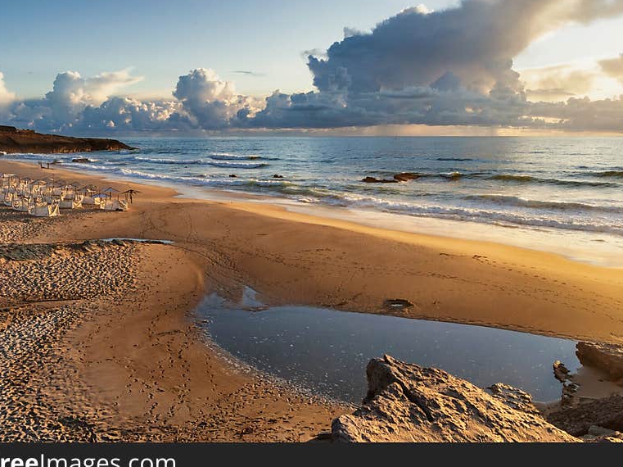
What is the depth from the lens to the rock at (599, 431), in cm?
527.3
